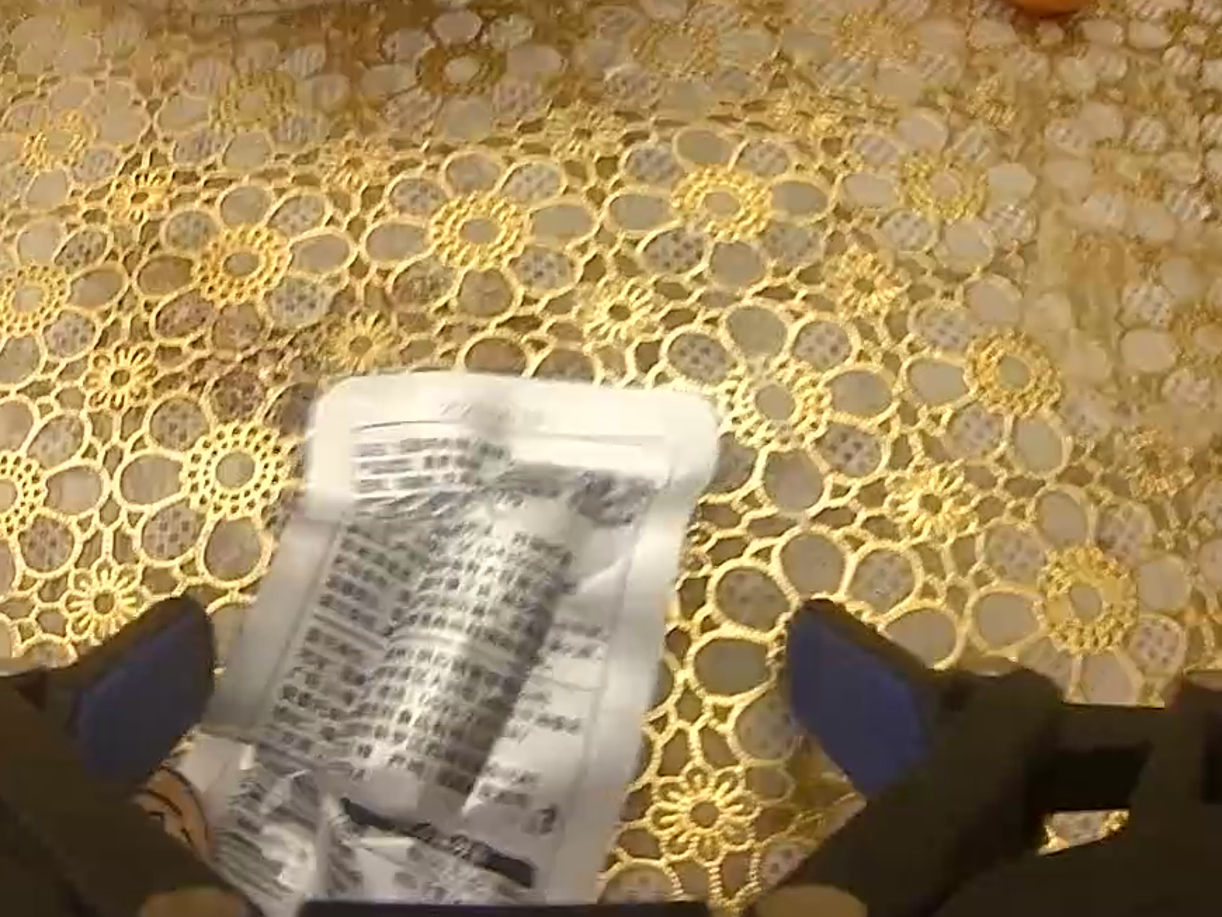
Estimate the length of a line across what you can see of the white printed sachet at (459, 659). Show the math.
Physical size ~ 6.2 cm
Edges: (248, 606), (648, 707)
Size in pixels = sqrt((648 - 248)**2 + (707 - 606)**2) = 413 px
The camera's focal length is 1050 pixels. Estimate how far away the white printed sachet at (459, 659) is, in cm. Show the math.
Distance from the camera = focal length * physical size / size in pixels = 1050 * 6.2 / 413 = 15.8 cm
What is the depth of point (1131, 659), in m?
0.15
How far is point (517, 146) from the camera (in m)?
0.22
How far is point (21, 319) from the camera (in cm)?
20.5
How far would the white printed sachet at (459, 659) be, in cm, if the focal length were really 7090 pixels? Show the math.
Distance from the camera = focal length * physical size / size in pixels = 7090 * 6.2 / 413 = 106.4 cm
